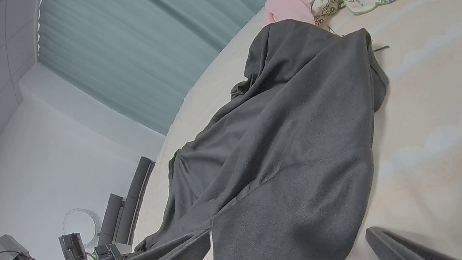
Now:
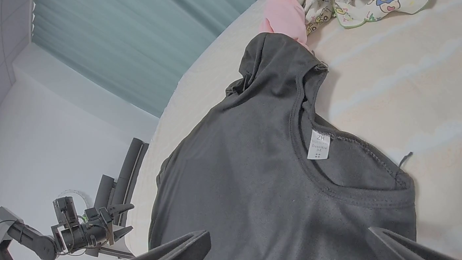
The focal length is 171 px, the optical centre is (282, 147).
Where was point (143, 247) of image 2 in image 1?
out of view
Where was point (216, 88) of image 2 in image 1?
[220, 97]
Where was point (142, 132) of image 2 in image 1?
[149, 150]
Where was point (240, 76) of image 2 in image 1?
[245, 78]
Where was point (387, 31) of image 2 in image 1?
[404, 9]
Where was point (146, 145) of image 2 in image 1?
[153, 163]
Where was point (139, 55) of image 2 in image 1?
[144, 74]
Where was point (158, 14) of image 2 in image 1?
[161, 32]
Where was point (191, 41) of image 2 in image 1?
[194, 58]
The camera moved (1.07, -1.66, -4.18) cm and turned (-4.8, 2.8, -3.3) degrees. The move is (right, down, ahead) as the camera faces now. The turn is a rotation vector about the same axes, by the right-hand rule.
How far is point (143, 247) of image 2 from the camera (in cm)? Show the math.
In image 1: out of view, so can't triangulate
Estimated depth ≈ 43.7 cm
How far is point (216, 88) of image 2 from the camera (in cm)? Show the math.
In image 1: (220, 97)
Lens distortion: too large to triangulate
Estimated depth ≈ 48.9 cm
